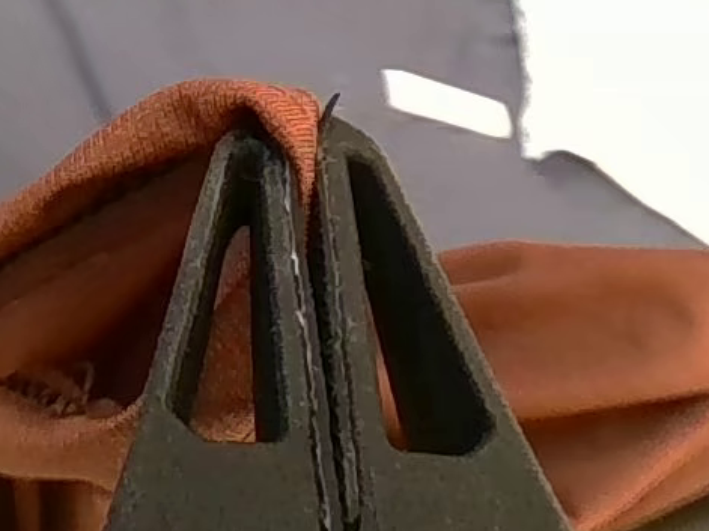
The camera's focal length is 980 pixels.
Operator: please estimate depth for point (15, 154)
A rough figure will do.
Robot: About 73 centimetres
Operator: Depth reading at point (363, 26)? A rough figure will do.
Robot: About 112 centimetres
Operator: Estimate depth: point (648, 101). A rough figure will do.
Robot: About 140 centimetres
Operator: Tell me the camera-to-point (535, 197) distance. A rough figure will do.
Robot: About 116 centimetres
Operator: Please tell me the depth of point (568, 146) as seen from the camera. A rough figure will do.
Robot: About 123 centimetres
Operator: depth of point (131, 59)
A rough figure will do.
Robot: About 86 centimetres
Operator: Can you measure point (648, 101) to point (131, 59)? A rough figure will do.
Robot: About 81 centimetres
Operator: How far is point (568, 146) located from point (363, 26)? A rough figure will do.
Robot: About 30 centimetres
